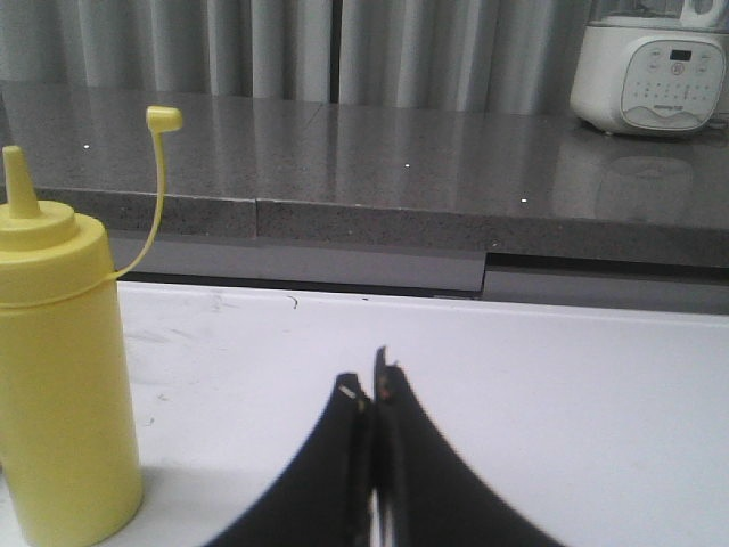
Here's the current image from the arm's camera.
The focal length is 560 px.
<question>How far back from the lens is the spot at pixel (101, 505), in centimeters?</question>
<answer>28.9 cm</answer>
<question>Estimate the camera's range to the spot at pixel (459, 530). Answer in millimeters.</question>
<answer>63 mm</answer>
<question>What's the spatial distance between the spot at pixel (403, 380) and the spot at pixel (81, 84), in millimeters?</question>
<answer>1221 mm</answer>
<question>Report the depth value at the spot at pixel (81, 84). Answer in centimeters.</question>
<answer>112.3 cm</answer>
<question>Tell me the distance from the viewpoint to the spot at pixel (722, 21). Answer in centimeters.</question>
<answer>85.7 cm</answer>
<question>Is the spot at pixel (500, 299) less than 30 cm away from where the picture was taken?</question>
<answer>no</answer>
